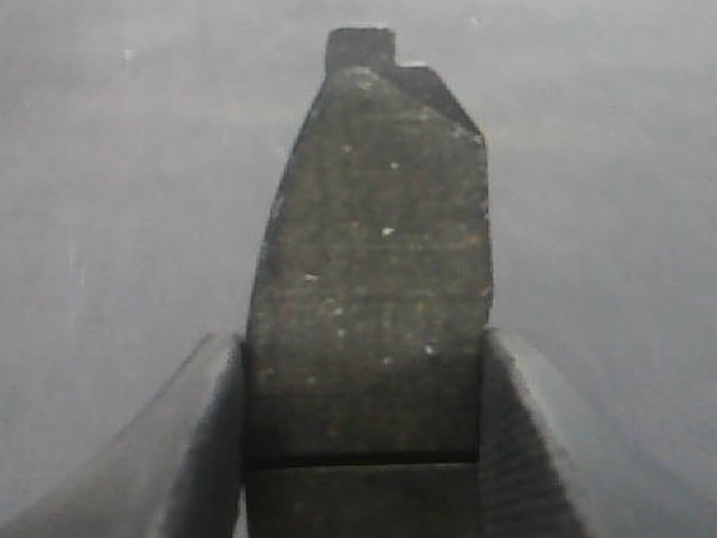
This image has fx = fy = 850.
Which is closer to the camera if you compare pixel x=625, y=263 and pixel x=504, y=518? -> Pixel x=504, y=518
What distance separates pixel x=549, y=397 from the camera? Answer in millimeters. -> 104 mm
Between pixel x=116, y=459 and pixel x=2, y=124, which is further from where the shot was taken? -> Pixel x=2, y=124
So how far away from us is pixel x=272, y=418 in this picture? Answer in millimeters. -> 127 mm
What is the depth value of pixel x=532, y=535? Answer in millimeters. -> 94 mm
